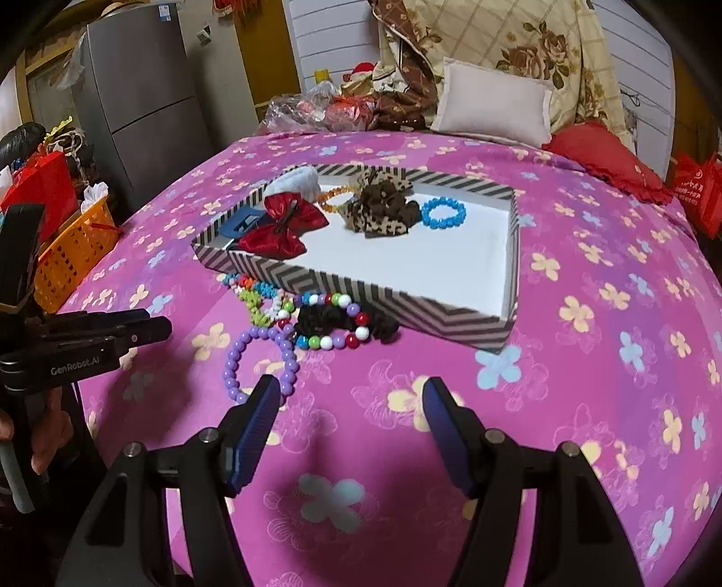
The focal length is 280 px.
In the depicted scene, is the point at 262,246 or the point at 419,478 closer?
the point at 419,478

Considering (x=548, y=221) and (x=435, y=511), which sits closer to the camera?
(x=435, y=511)

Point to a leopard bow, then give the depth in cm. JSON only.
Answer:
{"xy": [381, 209], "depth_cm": 28.6}

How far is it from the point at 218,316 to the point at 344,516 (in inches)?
7.97

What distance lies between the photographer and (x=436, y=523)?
0.110m

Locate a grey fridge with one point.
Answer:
(139, 99)

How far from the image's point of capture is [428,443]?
5.66 inches

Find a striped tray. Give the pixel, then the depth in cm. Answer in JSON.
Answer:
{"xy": [361, 289], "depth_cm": 19.1}

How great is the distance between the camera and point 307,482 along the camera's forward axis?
137 mm

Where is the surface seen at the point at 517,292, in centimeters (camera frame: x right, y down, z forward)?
(11.4, -1.1, 16.1)

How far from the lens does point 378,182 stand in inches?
13.27

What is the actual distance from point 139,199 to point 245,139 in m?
0.668

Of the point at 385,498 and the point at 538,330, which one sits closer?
the point at 385,498

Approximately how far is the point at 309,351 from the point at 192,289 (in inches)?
6.95

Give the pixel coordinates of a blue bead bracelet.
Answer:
(442,213)

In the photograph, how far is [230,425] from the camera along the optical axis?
81 millimetres

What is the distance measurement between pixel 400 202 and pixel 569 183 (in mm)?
389

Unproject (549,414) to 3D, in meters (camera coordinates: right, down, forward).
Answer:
(0.132, 0.069, 0.136)

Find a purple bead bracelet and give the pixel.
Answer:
(259, 361)

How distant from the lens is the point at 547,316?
18.6 centimetres

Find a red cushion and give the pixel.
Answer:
(605, 158)

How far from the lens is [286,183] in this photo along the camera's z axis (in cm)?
32.7

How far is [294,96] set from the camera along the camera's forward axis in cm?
85.1
